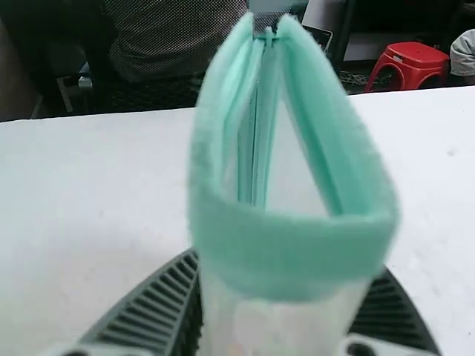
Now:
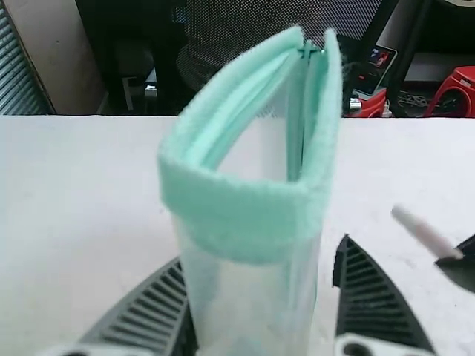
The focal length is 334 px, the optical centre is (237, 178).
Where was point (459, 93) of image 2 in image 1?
[392, 68]
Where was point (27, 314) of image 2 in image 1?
out of view
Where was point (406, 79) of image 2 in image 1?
[345, 60]
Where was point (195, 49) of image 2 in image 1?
[128, 40]
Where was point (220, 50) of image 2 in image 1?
[155, 40]
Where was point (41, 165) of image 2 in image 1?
out of view
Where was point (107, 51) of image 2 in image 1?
[35, 50]
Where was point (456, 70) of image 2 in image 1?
[388, 48]
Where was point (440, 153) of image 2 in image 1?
[372, 124]
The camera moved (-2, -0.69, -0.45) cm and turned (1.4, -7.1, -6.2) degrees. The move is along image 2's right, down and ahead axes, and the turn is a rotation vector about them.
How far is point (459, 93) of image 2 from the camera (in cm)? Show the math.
Same point in image 1: (392, 68)
Lens distortion: small
Corrected for the turn = (392, 68) rotated by (-1.4, 7.1, 6.2) degrees = (456, 90)
Shift in x = 456 - 459 = -3 px, too small to triangulate
Depth by eye ≈ 198.3 cm
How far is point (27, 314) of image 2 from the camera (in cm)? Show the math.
Same point in image 1: out of view, so can't triangulate
Depth by eye ≈ 25.5 cm
